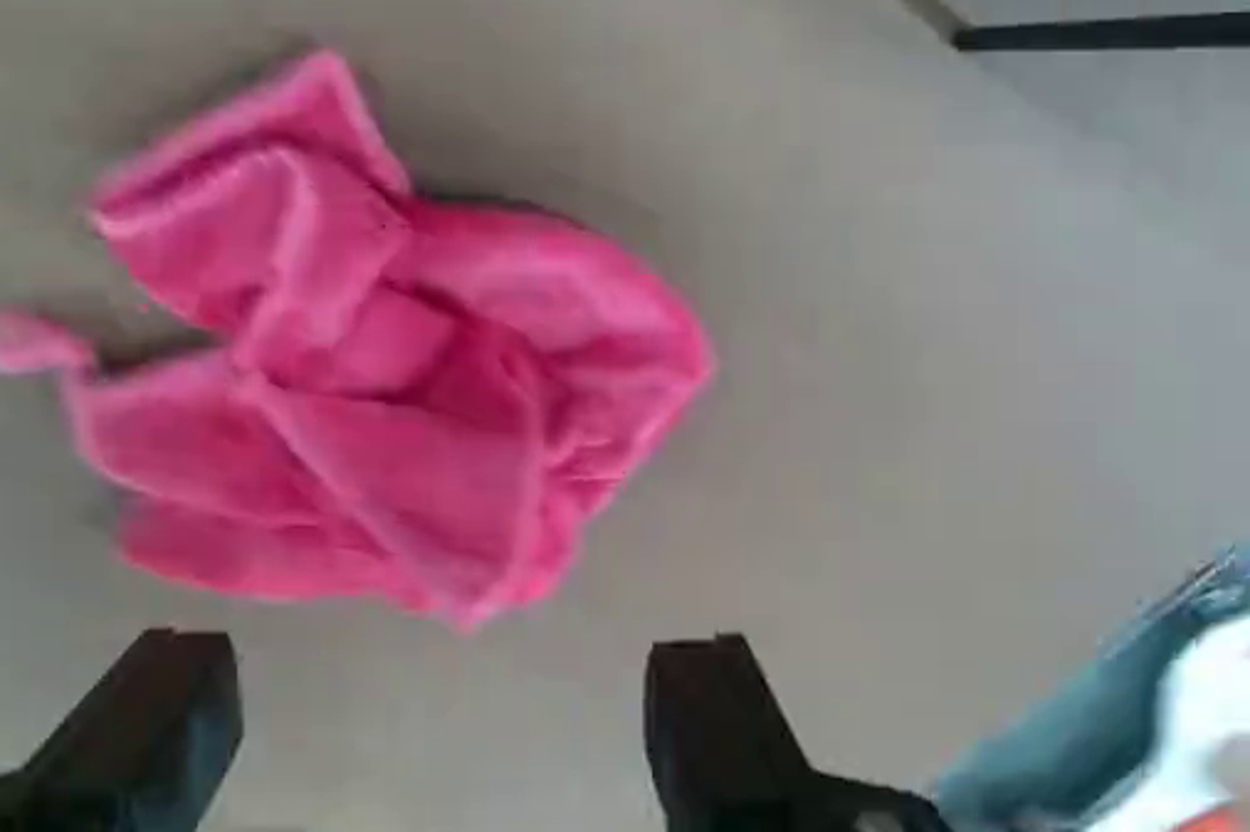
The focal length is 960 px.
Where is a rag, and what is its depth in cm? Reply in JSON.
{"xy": [384, 393], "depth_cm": 22.9}
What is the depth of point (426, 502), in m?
0.219
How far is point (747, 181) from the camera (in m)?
0.239
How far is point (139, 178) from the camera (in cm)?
21.0
